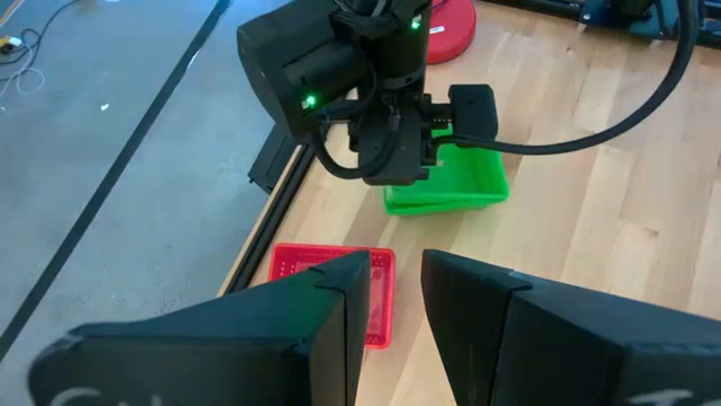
The remaining forward travel before the fingers are even with the red basket seen at (379, 296) is thirteen inches.
To point straight at the red basket seen at (379, 296), the robot's hand shifts in its camera picture down.
